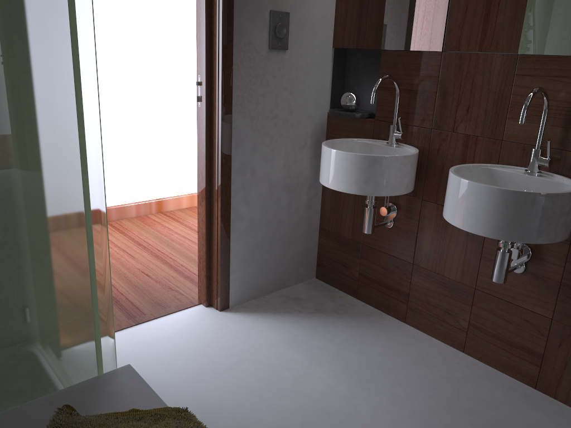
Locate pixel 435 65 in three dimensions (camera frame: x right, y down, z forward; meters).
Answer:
(0.63, -0.62, 2.07)

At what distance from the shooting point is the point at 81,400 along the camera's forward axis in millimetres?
1135

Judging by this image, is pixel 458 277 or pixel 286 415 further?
pixel 458 277

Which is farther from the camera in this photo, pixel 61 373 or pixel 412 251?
pixel 412 251

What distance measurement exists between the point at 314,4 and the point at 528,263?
1.49 m

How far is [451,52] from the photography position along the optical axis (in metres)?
2.01

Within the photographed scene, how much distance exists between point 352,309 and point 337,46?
1.33m

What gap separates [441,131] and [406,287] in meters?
0.76

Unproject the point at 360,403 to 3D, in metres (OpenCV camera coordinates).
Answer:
(0.28, 0.71, 1.85)

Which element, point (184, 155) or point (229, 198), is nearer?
point (229, 198)

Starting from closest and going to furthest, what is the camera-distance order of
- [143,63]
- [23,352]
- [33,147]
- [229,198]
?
1. [33,147]
2. [23,352]
3. [229,198]
4. [143,63]

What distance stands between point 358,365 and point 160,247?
1634 mm

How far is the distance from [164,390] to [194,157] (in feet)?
7.85

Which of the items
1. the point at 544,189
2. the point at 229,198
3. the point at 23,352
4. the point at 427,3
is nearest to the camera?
the point at 23,352

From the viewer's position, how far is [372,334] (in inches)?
91.2

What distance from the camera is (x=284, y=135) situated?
95.6 inches

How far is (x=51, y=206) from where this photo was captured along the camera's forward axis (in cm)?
106

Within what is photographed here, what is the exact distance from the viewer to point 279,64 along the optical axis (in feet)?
7.53

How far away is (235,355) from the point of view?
211 cm

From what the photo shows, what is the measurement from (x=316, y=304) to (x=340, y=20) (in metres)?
1.43

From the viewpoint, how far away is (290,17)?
89.1 inches

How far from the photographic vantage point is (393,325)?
7.91ft

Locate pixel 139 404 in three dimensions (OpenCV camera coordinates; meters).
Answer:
(-0.33, 0.44, 1.13)
